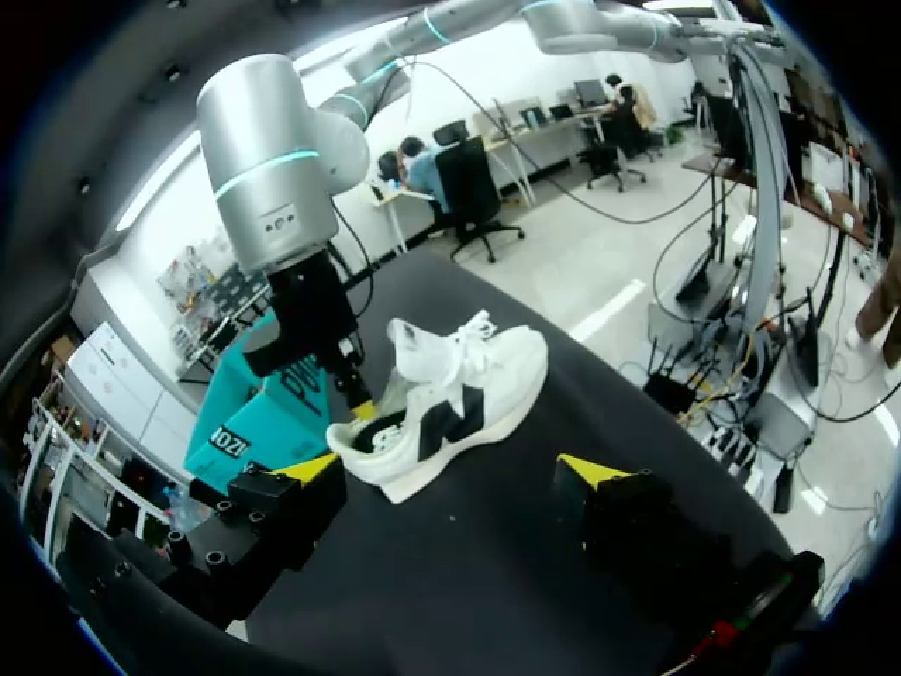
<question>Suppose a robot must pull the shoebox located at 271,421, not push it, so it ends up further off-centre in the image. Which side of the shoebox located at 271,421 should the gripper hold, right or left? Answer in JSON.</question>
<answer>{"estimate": "left"}</answer>
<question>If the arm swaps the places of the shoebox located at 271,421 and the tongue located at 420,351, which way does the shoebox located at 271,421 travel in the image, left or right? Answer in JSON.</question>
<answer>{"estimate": "right"}</answer>
